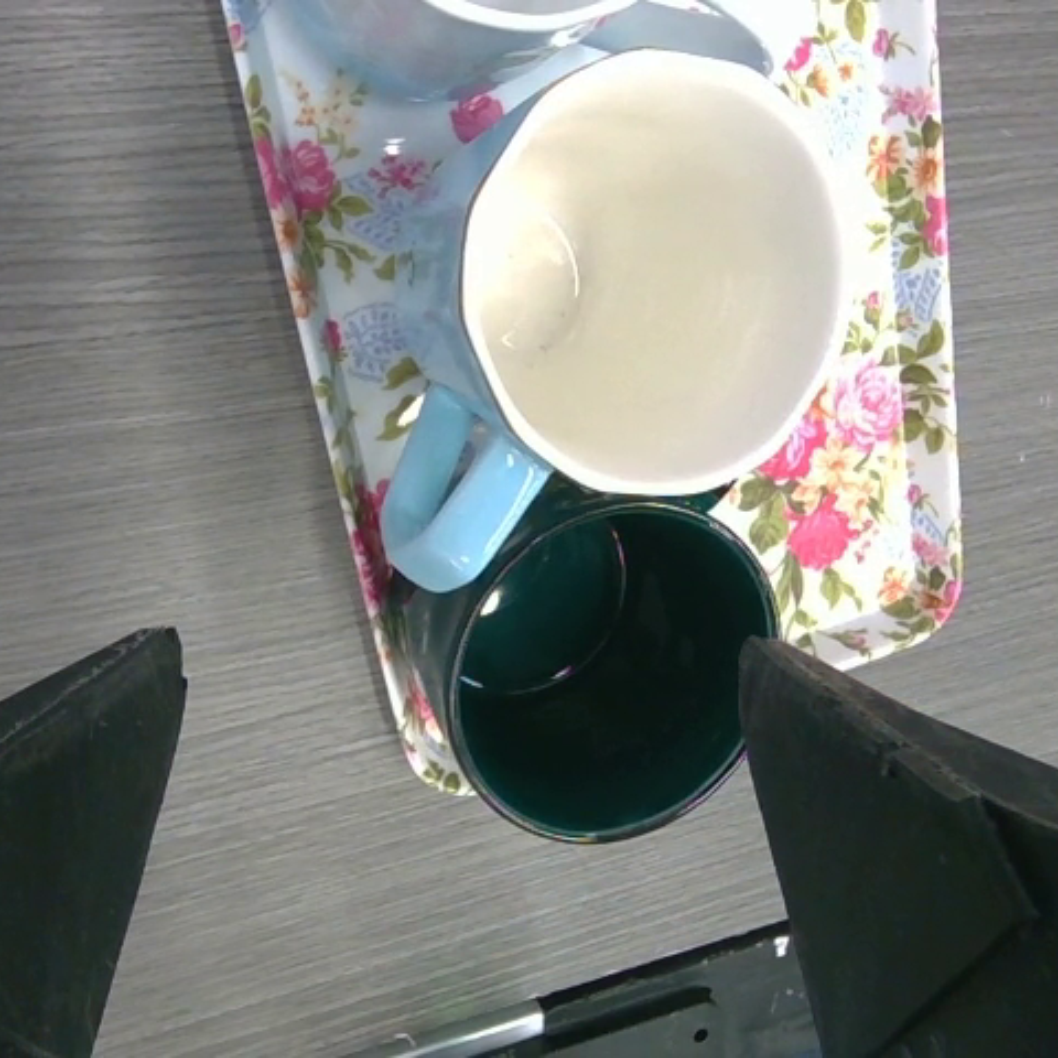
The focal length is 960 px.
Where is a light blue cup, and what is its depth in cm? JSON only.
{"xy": [627, 285], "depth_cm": 25.5}
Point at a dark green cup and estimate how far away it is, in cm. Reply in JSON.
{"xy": [574, 655], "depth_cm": 31.0}
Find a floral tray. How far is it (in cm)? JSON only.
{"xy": [840, 508], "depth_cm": 34.1}
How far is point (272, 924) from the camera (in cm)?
31.9
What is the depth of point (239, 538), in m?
0.29
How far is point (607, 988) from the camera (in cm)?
36.6
